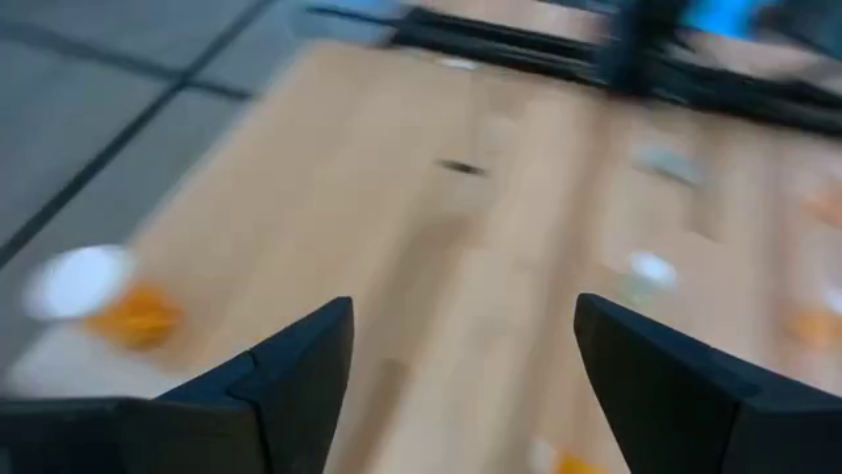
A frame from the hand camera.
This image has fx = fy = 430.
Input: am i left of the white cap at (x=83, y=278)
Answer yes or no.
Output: No
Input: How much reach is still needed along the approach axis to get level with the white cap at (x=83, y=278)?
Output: About 120 millimeters
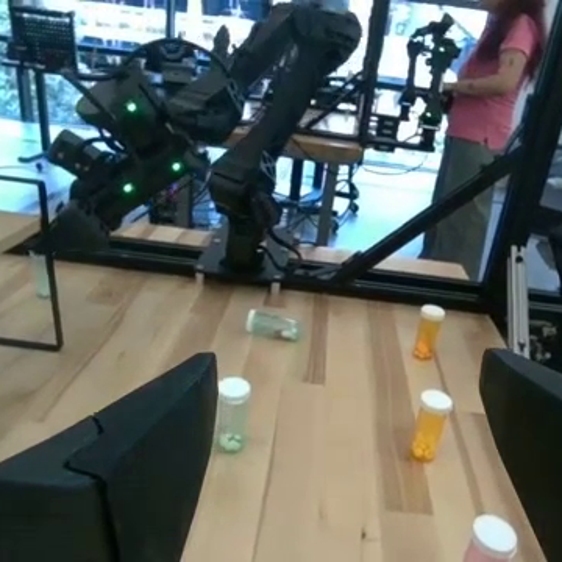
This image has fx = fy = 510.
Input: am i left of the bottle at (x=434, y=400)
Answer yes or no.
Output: Yes
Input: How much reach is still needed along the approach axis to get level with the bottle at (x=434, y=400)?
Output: About 274 millimeters
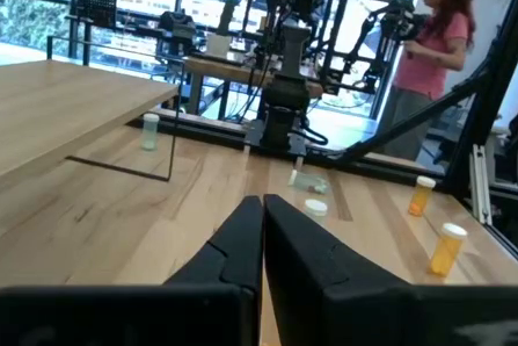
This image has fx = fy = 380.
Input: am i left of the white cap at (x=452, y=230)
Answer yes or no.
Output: Yes
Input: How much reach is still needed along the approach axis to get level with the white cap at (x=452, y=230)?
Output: About 287 millimeters
